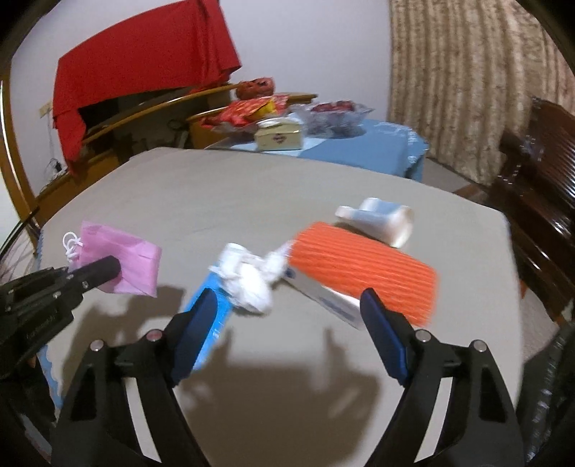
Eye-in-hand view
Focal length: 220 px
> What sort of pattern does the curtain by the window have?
A mottled brown and beige pattern.
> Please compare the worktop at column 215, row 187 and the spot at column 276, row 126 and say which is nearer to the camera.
worktop at column 215, row 187
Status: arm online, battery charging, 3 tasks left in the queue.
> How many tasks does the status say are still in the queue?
There are 3 tasks left in the queue.
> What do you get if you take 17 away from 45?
28
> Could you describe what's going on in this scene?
A robot's black jaws reach in over a large grey table with several items on it, including crumpled cloths and some small objects. Behind it is another surface with a blue cover and more items, and a red cloth hangs over something wooden. A window and a patterned curtain are in the background.
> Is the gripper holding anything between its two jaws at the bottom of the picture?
No, nothing that I can see.
